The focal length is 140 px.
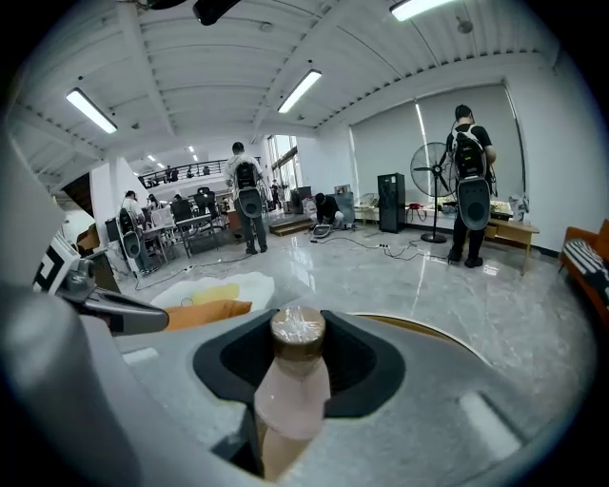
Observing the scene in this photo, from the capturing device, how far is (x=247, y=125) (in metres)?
2.753

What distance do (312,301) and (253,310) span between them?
54.9cm

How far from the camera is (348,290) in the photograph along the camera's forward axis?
1.115m

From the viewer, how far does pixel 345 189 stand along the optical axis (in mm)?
3459

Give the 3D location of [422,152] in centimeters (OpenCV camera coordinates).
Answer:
(174.6, -124.9, 150.9)

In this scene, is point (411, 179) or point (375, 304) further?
point (411, 179)

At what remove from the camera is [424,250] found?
1485 millimetres

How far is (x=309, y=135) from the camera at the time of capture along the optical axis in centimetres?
364.6

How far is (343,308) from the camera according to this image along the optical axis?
0.935 m

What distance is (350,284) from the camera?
1.182 m

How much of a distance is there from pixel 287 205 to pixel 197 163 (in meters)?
5.928

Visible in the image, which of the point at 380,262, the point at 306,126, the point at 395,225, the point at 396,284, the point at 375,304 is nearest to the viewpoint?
the point at 375,304

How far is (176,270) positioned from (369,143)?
15.218 feet

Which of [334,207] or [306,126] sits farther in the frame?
[306,126]

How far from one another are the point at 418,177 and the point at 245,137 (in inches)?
340.79

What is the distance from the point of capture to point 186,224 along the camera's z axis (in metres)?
2.413

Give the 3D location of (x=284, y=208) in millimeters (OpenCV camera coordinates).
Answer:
(-723, -1232, 5692)

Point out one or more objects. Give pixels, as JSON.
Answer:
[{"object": "pink container", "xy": [290, 385]}]
